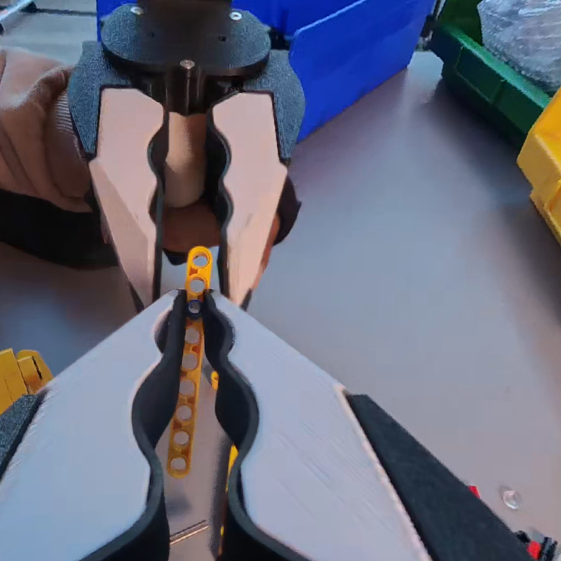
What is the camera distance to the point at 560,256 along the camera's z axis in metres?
0.39

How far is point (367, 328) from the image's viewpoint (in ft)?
1.04

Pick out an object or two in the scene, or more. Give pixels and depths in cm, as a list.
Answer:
- grey table (414, 330): 32.0 cm

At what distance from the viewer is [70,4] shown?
9.868 ft

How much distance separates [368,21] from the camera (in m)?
0.47

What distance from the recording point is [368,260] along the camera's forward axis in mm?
367

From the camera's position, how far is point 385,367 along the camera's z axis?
29.5cm

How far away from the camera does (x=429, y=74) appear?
0.62m
